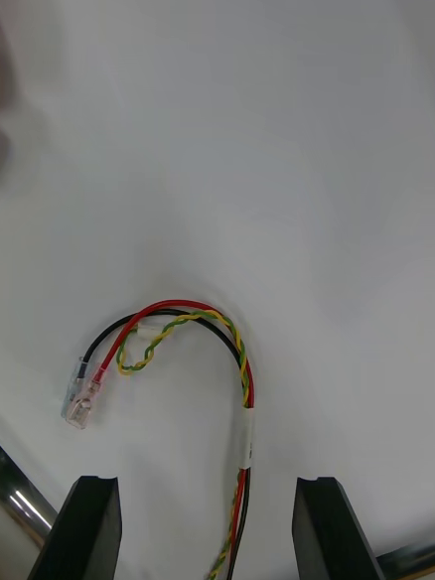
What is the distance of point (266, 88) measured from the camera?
11.2 centimetres

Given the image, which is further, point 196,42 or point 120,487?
point 120,487

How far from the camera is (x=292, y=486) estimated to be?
149 mm

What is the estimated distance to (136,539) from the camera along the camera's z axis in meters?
0.16

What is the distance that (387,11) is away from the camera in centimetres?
10.7

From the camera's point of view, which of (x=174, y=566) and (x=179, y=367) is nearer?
(x=179, y=367)

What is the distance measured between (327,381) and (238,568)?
0.09 meters

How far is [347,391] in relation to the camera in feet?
0.45

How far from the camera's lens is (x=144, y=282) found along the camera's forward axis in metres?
0.13

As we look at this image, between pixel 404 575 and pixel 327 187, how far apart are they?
153 mm

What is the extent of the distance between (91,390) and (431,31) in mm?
147

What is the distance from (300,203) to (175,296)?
1.93 inches

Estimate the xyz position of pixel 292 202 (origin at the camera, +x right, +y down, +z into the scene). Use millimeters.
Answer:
(23, -27, 121)

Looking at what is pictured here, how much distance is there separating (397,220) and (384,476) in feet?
0.31

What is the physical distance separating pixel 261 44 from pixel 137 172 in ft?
0.16

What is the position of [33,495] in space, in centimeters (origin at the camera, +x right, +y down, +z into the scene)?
(-7.2, 8.0, 14.8)

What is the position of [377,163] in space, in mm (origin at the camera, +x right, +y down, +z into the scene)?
(48, -38, 118)

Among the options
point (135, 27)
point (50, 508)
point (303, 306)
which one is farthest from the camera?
point (50, 508)

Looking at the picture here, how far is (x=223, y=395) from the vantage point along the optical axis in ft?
0.45

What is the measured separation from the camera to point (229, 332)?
132 mm

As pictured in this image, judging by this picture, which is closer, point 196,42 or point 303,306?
point 196,42

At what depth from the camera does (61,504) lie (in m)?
0.15

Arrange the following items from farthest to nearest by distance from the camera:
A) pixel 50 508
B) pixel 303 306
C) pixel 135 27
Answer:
1. pixel 50 508
2. pixel 303 306
3. pixel 135 27
